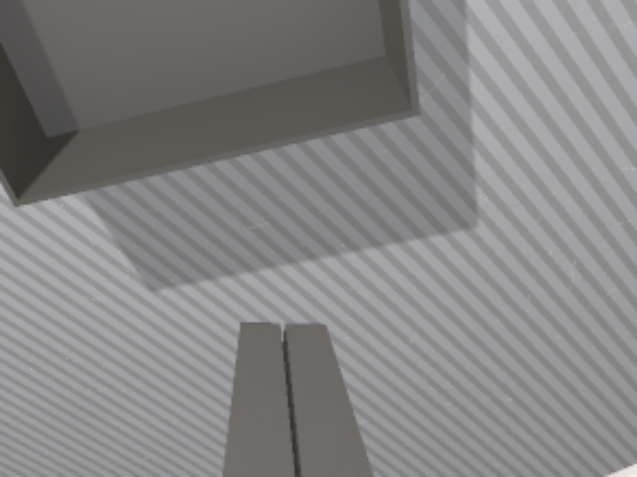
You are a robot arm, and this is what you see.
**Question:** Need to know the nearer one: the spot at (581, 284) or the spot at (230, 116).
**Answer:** the spot at (230, 116)

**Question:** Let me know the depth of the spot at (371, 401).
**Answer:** 45.5 cm

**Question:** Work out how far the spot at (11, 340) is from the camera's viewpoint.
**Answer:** 39.0 cm

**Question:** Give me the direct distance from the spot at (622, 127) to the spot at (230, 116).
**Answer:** 19.2 cm

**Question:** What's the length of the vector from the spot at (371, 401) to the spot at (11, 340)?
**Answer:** 23.8 cm

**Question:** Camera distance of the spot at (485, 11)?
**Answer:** 29.9 cm

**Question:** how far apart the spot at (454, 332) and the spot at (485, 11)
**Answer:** 19.8 cm

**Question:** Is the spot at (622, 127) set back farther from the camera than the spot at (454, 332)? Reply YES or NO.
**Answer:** NO

